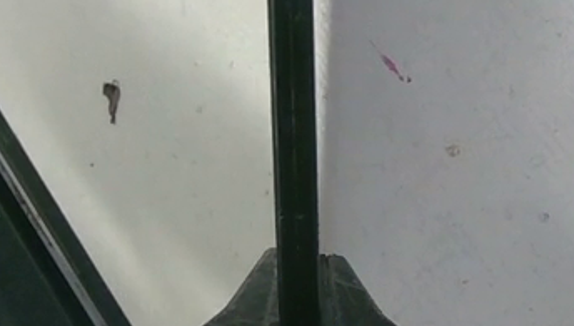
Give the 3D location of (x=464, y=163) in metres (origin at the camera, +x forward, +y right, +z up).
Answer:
(0.283, 0.070, 0.000)

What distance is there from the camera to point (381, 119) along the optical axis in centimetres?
29.8

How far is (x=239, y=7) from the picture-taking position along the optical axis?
32.5 centimetres

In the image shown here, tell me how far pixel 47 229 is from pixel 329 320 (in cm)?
33.2

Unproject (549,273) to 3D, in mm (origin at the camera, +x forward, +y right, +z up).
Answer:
(271, 100, -42)

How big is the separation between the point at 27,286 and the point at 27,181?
2.33 inches

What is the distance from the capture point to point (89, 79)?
1.229ft

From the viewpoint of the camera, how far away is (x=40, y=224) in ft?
1.338

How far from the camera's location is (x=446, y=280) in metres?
0.291

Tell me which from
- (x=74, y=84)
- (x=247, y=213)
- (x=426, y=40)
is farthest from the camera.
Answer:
(x=74, y=84)

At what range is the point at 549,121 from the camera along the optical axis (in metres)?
0.266

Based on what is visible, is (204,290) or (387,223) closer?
(387,223)

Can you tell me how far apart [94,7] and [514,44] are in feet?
0.685

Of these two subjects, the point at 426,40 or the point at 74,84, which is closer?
the point at 426,40

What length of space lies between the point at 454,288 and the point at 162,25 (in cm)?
18.1

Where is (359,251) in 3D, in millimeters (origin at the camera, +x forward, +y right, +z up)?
(309, 31, -38)

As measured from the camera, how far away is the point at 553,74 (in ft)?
0.864

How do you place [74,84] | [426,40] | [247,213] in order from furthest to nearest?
[74,84] → [247,213] → [426,40]

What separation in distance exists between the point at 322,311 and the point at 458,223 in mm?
190

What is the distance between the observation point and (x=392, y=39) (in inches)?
11.51

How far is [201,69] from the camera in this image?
1.114 ft

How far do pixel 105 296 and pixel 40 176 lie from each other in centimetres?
7.5
